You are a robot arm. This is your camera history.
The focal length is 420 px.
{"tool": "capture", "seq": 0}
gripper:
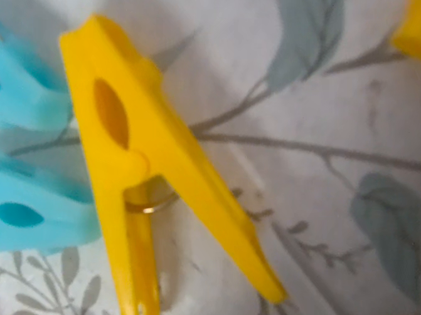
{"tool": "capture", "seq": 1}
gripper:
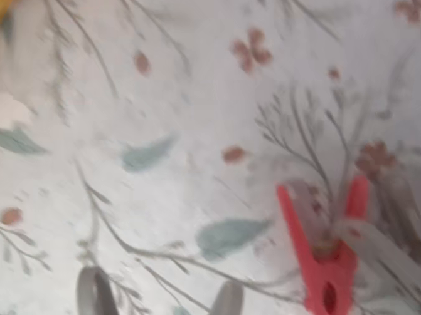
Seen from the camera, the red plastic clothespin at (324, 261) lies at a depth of 156 mm.
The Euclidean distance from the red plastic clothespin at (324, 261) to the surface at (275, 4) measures 89 mm.
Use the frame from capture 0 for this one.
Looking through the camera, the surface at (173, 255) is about 85 mm away.
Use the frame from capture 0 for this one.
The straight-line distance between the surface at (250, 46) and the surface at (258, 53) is 2 mm.
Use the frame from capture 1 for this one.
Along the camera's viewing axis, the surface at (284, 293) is 167 mm out.
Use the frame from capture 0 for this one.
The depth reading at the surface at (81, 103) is 74 mm.
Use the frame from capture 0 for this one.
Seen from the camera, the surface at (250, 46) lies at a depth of 79 mm.
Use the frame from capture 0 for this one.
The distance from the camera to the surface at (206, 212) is 71 mm.
